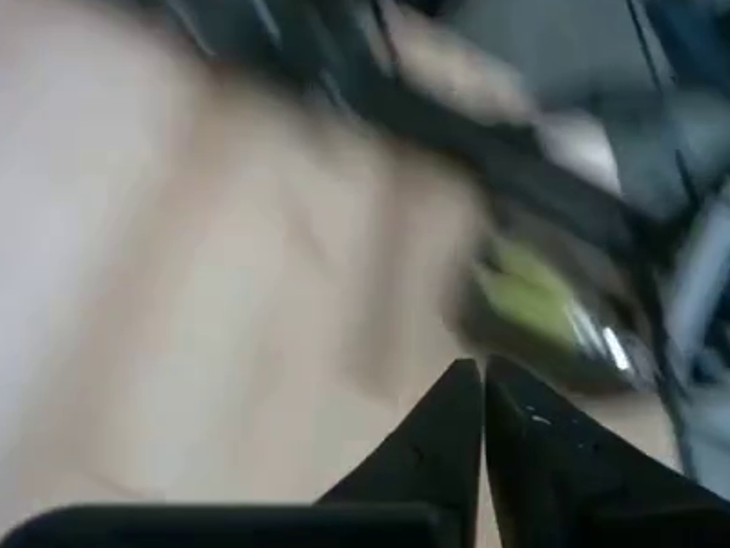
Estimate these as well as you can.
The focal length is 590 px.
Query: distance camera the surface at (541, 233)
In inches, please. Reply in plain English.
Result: The surface at (541, 233) sits 18.6 in from the camera.
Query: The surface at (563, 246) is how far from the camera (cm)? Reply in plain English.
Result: The surface at (563, 246) lies at roughly 47.0 cm from the camera.
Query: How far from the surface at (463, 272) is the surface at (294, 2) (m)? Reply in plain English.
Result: The Euclidean distance from the surface at (294, 2) to the surface at (463, 272) measures 0.227 m.
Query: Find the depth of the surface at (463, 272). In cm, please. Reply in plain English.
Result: Looking through the camera, the surface at (463, 272) is about 43.0 cm away.
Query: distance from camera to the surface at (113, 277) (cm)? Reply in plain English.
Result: Looking through the camera, the surface at (113, 277) is about 31.6 cm away.
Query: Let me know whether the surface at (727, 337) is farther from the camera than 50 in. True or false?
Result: False.
